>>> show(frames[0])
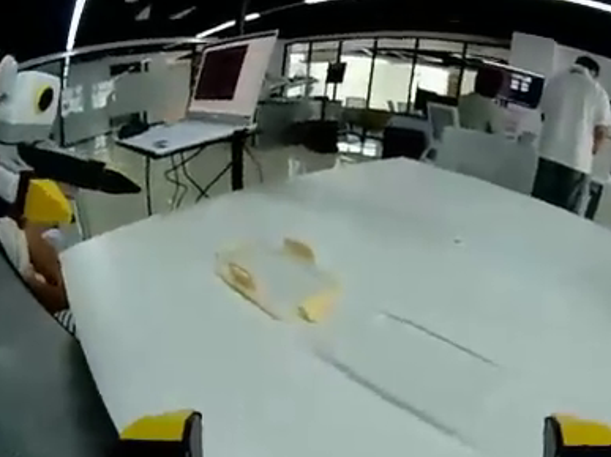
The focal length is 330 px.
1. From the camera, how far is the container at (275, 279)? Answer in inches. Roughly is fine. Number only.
17
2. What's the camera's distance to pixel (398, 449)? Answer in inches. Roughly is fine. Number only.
8
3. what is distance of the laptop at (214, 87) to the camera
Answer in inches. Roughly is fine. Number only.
35
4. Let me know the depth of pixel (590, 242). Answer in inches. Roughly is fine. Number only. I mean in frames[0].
25
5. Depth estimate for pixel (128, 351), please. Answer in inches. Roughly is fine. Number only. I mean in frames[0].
12
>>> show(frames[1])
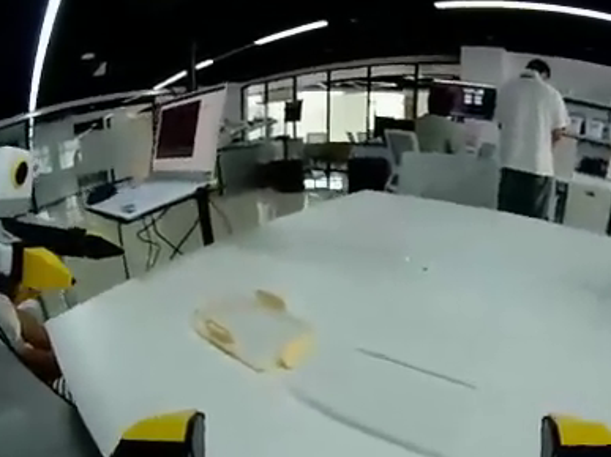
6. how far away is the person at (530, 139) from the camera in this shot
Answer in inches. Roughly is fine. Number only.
78
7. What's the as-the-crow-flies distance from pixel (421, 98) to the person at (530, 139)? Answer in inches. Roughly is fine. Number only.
171
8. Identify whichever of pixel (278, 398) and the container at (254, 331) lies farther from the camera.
container at (254, 331)
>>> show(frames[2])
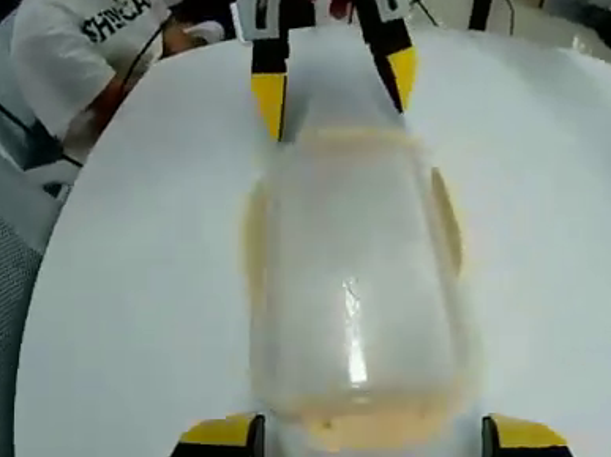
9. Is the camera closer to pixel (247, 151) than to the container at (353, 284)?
no
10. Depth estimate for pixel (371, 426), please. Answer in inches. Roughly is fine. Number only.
5
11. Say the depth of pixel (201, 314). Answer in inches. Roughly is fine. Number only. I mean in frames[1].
20
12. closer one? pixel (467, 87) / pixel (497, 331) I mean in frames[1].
pixel (497, 331)
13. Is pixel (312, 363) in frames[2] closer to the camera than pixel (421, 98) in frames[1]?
yes
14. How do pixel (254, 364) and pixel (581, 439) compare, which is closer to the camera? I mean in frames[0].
pixel (581, 439)
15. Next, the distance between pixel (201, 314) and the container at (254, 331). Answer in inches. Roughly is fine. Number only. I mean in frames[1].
4
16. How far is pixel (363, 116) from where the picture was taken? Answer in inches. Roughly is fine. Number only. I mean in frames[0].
210
